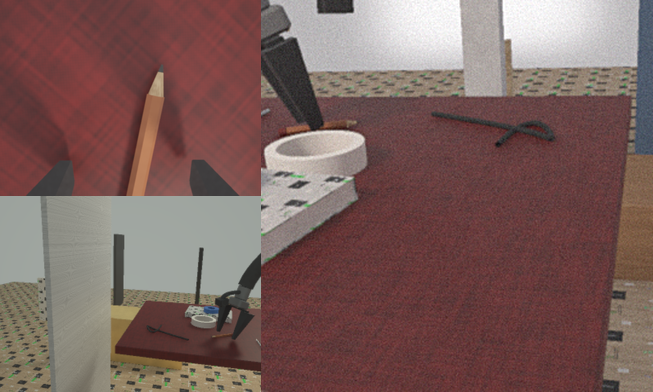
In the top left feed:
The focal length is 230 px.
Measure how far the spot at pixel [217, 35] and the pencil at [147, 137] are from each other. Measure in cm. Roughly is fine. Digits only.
7
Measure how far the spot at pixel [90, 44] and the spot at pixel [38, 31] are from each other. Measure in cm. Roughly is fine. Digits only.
3
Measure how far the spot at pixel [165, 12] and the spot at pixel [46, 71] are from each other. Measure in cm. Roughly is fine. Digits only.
7
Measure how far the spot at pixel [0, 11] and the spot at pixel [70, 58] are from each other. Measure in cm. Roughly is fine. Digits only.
4
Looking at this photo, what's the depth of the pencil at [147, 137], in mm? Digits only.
122
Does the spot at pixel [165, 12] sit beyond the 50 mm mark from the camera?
yes
